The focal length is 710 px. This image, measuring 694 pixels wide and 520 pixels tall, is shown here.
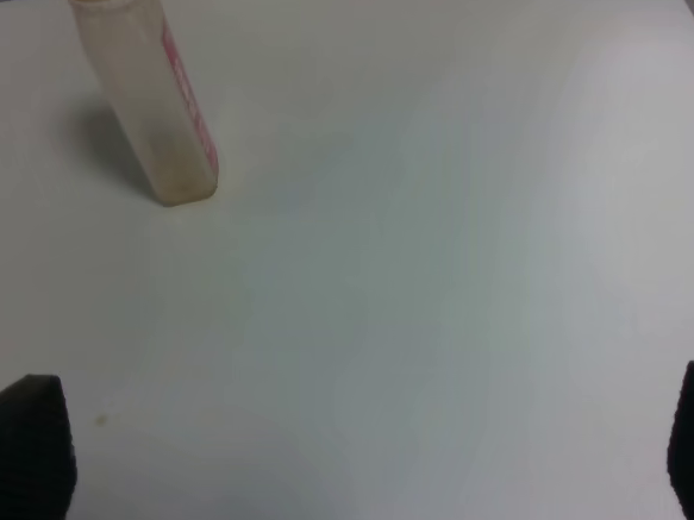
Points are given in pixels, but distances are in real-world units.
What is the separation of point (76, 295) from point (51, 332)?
0.081 feet

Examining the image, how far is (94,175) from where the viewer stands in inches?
18.00

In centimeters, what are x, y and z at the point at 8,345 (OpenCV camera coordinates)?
(-17.9, 4.5, 38.4)

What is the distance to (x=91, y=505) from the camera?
328 mm

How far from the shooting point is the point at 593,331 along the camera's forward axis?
0.360 metres

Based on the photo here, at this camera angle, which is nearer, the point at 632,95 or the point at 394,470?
the point at 394,470

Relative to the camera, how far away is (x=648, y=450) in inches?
12.66

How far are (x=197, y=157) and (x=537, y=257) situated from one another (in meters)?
0.197

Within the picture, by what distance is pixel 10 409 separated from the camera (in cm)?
10.2

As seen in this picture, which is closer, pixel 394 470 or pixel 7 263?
pixel 394 470

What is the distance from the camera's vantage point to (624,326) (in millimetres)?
361

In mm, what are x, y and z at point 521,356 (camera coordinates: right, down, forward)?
(87, 48, 355)

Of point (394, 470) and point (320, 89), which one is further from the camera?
point (320, 89)

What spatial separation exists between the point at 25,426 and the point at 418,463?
9.70 inches

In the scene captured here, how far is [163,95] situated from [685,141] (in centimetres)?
30.3

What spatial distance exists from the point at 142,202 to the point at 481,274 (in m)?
0.209

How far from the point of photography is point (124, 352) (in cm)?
37.6

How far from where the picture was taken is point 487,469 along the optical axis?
323 millimetres

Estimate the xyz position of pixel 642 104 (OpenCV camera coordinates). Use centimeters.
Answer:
(18.6, -9.8, 45.5)

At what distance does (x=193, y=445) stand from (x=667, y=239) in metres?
0.270

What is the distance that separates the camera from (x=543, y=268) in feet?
1.267
